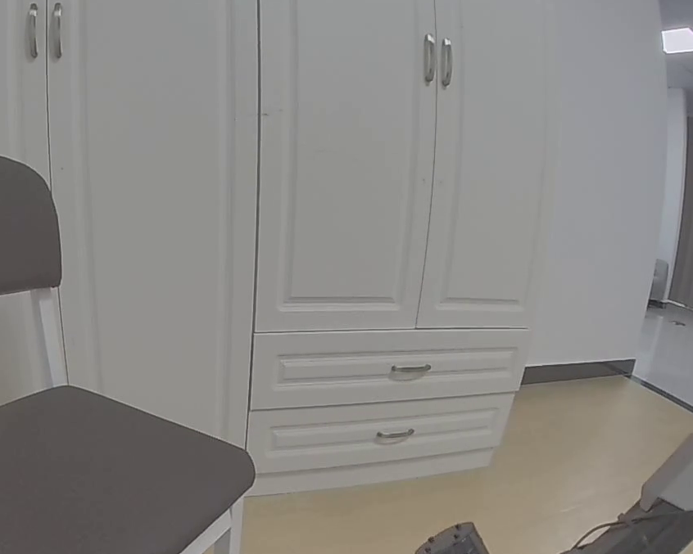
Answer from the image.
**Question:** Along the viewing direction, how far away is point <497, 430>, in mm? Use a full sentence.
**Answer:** The distance between the lens and point <497, 430> is 1266mm.

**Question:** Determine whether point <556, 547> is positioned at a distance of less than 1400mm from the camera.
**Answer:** Yes.

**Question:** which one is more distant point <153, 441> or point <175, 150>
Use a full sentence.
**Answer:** From the camera's viewpoint, the farther of point <153, 441> and point <175, 150> is point <175, 150>.

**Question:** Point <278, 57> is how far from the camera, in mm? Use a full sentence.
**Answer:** The distance from the camera to point <278, 57> is 818mm.

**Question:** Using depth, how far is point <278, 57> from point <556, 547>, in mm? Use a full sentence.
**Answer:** distance from point <278, 57> to point <556, 547> is roughly 1276mm

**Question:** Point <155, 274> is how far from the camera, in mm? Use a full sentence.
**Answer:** The estimated depth of point <155, 274> from the camera is 777mm.

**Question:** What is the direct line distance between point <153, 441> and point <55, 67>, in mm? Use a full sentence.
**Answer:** Point <153, 441> and point <55, 67> are 698mm apart.

